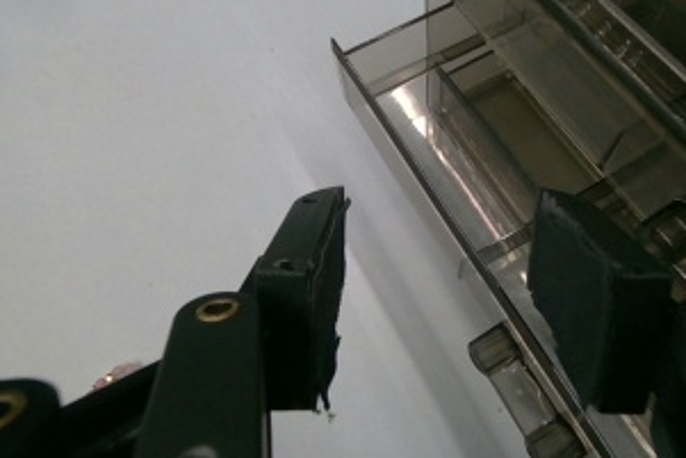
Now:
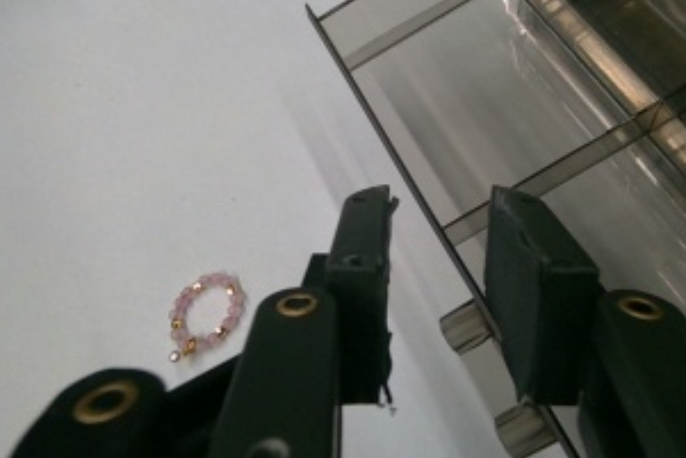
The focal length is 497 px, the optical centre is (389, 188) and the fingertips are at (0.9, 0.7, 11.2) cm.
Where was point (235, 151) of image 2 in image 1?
[156, 234]
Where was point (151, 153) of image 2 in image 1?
[68, 235]
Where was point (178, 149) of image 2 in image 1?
[97, 231]
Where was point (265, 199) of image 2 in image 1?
[184, 285]
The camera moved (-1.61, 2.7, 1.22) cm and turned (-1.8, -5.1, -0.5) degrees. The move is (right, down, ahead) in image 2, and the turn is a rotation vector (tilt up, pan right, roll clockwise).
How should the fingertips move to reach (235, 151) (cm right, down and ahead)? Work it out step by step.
Match in image 1: (156, 234)
Lens distortion: small
Corrected for the turn = (156, 234) rotated by (1.8, 5.1, 0.5) degrees = (208, 215)
Parallax in y = 215 - 151 = 64 px
Pixels from centre = 215 - 188 = 27 px
Depth = (focal length × move down - pixels from centre × move ahead) / parallax = (497 × 2.7 - 27 × 1.22) / 64 = (1341.9 - 32.94) / 64 = 1308.96 / 64 = 20.5 cm
Right of the camera = (x - centre x) × depth / focal length = (235 - 389) × 20.5 / 497 = -6.4 cm
Down from the camera = (y - centre y) × depth / focal length = (151 - 188) × 20.5 / 497 = -1.5 cm
Offset = (right, down, depth) - fingertips = (-6.4, -1.5, 20.5) - (0.9, 0.7, 11.2) = (-7.3, -2.2, 9.3) cm
Between the fingers? no
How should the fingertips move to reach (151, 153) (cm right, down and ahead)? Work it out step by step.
Match in image 1: (68, 235)
Lens distortion: small
Corrected for the turn = (68, 235) rotated by (1.8, 5.1, 0.5) degrees = (128, 215)
Parallax in y = 215 - 153 = 62 px
Pixels from centre = 215 - 188 = 27 px
Depth = (focal length × move down - pixels from centre × move ahead) / parallax = (497 × 2.7 - 27 × 1.22) / 62 = (1341.9 - 32.94) / 62 = 1308.96 / 62 = 21.1 cm
Right of the camera = (x - centre x) × depth / focal length = (151 - 389) × 21.1 / 497 = -10.1 cm
Down from the camera = (y - centre y) × depth / focal length = (153 - 188) × 21.1 / 497 = -1.5 cm
Offset = (right, down, depth) - fingertips = (-10.1, -1.5, 21.1) - (0.9, 0.7, 11.2) = (-11.0, -2.2, 9.9) cm
Between the fingers? no
